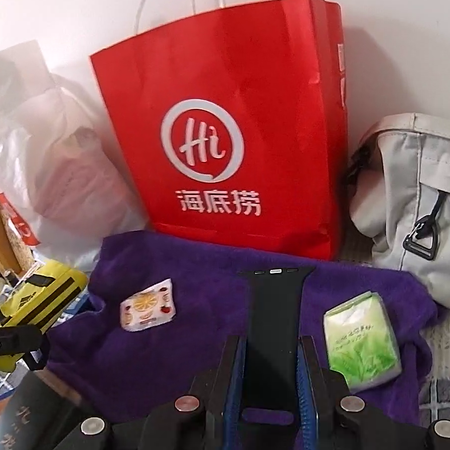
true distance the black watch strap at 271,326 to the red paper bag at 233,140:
0.19 m.
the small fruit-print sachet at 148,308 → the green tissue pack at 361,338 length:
0.22 m.
